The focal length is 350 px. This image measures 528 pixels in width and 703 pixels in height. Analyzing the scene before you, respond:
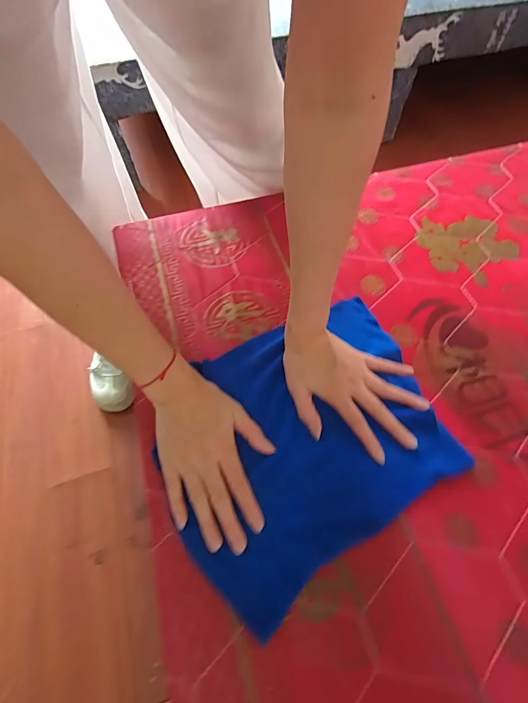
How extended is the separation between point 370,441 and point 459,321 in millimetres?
221

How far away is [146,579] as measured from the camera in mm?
631

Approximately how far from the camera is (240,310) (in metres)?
0.489

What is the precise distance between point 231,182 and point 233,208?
124 millimetres

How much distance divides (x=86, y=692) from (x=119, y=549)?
19.3cm

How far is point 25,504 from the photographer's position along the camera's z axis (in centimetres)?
68.7

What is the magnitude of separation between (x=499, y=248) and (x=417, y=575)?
0.477 meters

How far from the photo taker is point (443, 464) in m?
0.382

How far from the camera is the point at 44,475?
0.712m

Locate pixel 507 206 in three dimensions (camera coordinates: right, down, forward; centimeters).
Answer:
(40.7, -24.3, 59.2)

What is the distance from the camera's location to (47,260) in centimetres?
26.6

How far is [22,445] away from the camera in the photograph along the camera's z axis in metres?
0.742

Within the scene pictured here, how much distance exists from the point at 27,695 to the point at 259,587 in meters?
0.527

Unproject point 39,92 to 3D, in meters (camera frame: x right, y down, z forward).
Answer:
(-0.272, -0.316, 0.430)

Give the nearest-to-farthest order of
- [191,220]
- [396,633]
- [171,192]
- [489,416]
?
[396,633] → [489,416] → [191,220] → [171,192]

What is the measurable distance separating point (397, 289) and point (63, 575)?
2.448ft

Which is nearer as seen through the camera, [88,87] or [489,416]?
[489,416]

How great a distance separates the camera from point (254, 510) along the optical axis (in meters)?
0.352

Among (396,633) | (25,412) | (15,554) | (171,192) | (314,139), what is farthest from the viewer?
(171,192)

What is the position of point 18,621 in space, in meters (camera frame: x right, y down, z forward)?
(-0.414, 0.456, 0.596)

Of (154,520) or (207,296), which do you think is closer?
(154,520)

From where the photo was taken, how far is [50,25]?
0.410 m
